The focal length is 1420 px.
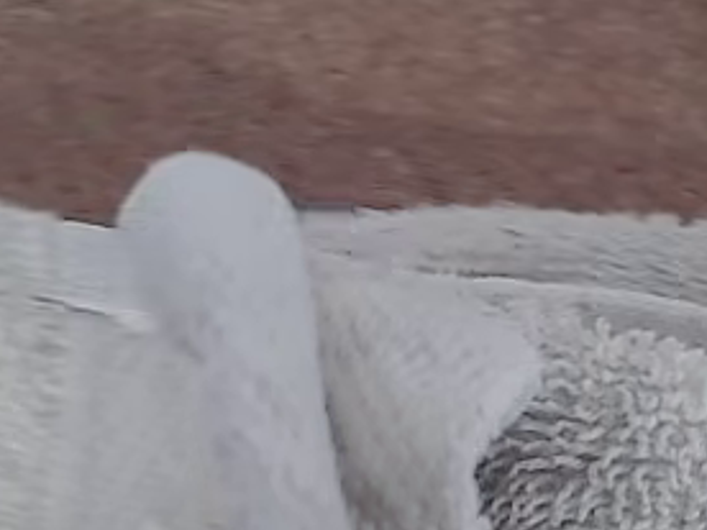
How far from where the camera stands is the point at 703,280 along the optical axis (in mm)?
180

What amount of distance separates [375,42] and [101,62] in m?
0.037

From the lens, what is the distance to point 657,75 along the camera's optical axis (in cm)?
18.9

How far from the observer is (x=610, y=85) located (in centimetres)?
18.8

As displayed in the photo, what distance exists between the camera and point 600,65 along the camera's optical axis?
18.9 centimetres

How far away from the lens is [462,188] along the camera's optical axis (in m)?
0.187

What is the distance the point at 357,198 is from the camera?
0.613ft

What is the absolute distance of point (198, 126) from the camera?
18.8 centimetres

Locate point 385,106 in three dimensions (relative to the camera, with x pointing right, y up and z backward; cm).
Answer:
(0.4, 2.1, -18.8)

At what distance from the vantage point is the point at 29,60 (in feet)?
0.620

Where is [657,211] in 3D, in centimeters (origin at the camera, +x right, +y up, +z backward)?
(4.1, 0.8, -18.7)

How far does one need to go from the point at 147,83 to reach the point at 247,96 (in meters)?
0.014

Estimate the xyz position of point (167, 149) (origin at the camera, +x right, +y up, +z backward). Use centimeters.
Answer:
(-2.5, 1.6, -18.8)

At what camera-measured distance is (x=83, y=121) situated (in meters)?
0.188

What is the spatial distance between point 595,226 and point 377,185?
0.096 ft

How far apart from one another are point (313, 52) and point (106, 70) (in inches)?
1.11
